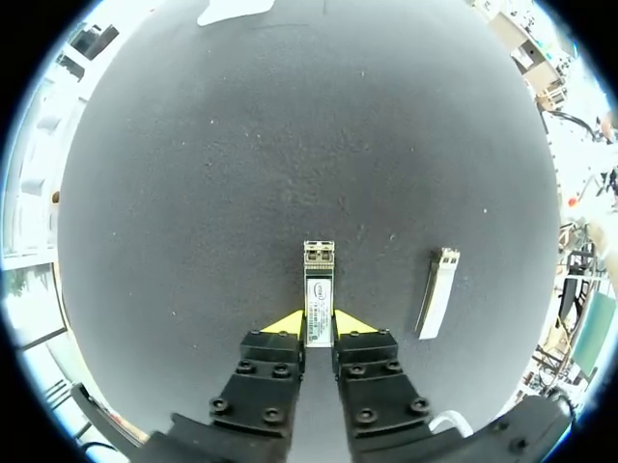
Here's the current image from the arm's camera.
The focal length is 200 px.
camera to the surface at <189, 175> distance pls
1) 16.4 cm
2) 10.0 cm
2)
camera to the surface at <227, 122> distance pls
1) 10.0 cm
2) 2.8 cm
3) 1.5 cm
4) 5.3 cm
1)
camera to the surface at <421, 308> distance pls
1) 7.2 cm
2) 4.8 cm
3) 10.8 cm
3)
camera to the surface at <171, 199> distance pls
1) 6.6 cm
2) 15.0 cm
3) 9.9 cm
3)
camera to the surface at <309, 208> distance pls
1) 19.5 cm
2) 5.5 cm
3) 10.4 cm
3)
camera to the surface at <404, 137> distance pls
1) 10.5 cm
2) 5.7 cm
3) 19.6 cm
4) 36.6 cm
1)
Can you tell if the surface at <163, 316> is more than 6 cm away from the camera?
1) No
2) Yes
2)
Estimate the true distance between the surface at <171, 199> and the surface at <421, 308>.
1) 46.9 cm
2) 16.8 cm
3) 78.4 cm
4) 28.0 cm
2)
